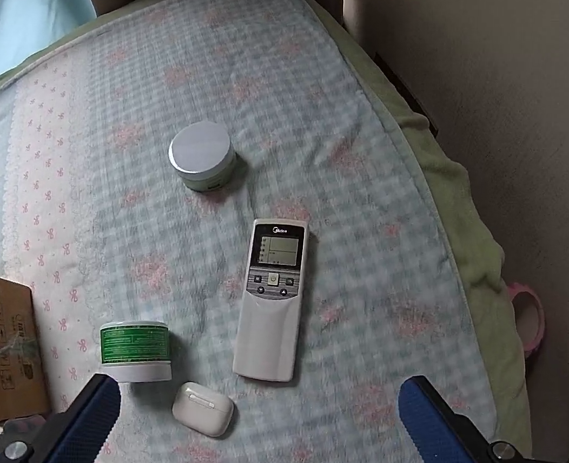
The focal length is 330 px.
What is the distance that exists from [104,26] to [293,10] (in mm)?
368

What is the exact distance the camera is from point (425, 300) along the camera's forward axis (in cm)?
32.3

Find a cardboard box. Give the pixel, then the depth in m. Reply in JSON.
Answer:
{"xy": [11, 343], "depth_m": 0.274}

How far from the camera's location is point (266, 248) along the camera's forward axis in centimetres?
33.7

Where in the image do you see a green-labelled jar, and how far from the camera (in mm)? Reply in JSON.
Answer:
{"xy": [136, 351], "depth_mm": 262}

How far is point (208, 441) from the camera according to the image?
0.28 metres

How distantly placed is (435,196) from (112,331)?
380 mm

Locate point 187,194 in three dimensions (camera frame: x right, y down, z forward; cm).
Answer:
(-11.1, -4.5, 37.4)

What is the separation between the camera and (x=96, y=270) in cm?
34.5

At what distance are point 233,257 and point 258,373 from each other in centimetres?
12.3

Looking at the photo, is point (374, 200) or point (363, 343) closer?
point (363, 343)

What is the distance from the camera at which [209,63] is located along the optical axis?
0.45 meters

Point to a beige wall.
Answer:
(554, 104)

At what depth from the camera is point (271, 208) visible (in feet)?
1.20

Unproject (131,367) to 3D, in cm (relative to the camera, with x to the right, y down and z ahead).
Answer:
(-13.7, 11.9, 25.6)

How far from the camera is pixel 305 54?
1.457 ft

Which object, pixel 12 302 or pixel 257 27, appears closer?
pixel 12 302

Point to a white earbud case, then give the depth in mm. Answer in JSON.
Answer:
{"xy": [203, 409], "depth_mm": 286}

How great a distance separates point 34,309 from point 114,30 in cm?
52.2

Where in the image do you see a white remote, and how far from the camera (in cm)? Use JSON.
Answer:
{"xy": [273, 302], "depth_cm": 32.5}

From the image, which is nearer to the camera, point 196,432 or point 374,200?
point 196,432

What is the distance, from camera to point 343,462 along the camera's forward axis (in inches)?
10.59

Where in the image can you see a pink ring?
(530, 318)
